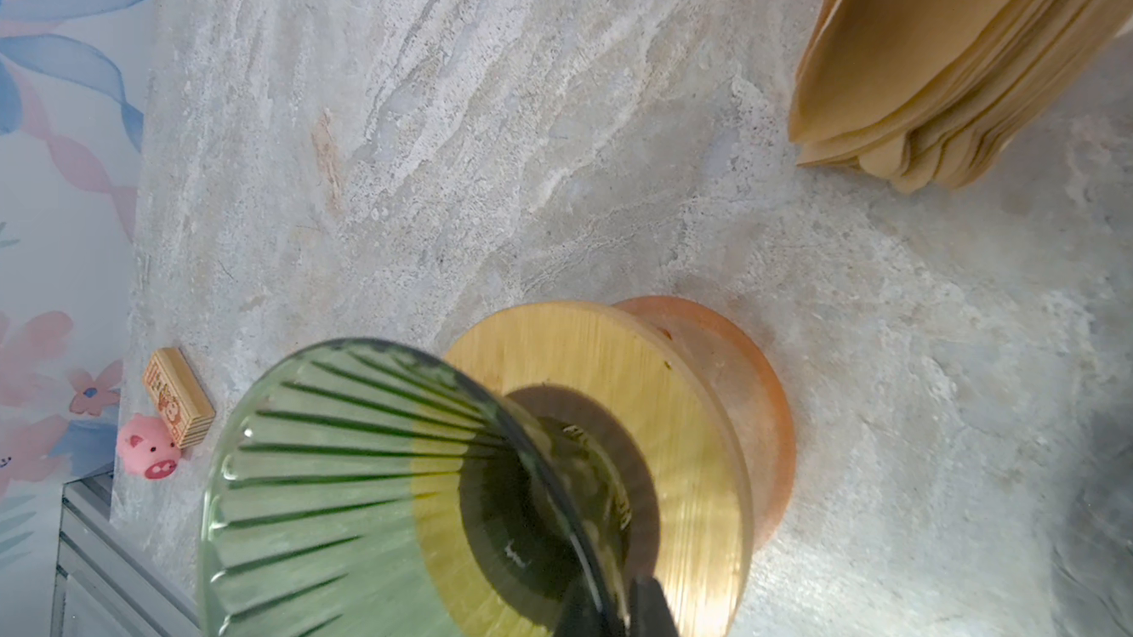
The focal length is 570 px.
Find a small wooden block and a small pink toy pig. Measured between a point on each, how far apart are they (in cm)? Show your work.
Small wooden block: pixel (173, 383), depth ≈ 38.4 cm
Small pink toy pig: pixel (150, 455), depth ≈ 38.2 cm
Difference across the image ≈ 4.7 cm
Depth difference = 38.4 − 38.2 = 0.2 cm
Distance = √(difference across the image² + depth difference²) = √(4.7² + 0.2²) = 4.7 cm
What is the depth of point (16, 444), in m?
0.452
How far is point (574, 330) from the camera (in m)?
0.145
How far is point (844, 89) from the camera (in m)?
0.172
